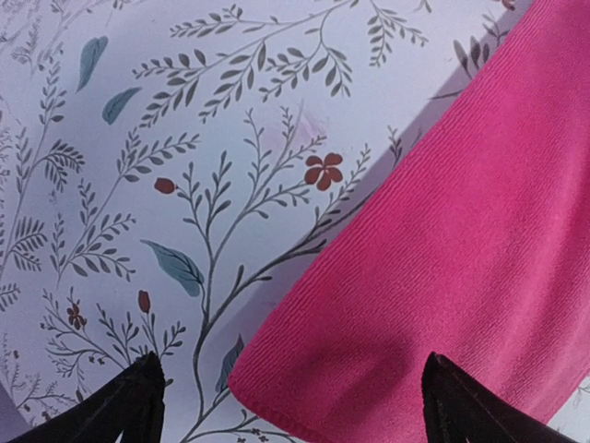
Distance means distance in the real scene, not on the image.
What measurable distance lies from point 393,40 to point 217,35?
0.244 feet

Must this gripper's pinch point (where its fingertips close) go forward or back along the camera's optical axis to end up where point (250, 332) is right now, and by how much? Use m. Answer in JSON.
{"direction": "forward", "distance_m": 0.023}

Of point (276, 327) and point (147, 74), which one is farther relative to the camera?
point (147, 74)

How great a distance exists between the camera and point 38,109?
0.429 ft

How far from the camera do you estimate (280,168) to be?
115 mm

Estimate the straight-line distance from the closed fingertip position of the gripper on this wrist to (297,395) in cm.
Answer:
1.8

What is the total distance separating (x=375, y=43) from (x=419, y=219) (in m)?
0.072

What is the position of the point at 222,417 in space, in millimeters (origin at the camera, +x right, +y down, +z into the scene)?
(-31, 89, 119)

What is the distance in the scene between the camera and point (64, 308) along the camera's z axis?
0.420 feet

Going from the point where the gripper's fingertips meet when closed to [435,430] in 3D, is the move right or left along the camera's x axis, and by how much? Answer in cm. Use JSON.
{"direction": "right", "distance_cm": 4.5}

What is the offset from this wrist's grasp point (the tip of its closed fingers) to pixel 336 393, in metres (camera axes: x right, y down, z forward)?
(0.017, 0.015, 0.012)

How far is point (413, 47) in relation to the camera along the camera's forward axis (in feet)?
0.357

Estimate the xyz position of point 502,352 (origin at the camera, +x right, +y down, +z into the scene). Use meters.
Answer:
(0.085, 0.054, 0.099)

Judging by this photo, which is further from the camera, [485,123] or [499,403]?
[485,123]

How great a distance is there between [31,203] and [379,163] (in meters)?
0.175

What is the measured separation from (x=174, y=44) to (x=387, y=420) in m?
0.184

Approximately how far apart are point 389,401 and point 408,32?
149mm

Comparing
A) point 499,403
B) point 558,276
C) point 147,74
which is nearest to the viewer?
point 499,403

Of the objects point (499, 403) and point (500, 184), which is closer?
point (499, 403)

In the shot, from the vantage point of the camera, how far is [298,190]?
0.375ft

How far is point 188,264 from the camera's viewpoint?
119mm

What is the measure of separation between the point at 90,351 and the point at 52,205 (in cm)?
7.7

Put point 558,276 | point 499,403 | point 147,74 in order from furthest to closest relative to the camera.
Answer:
point 147,74 > point 558,276 > point 499,403

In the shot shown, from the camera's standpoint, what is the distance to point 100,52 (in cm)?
12.6

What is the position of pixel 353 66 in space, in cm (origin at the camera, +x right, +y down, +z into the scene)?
(2.4, -5.9, 11.2)

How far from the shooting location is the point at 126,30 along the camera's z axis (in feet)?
0.406

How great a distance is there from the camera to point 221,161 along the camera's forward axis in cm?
11.8
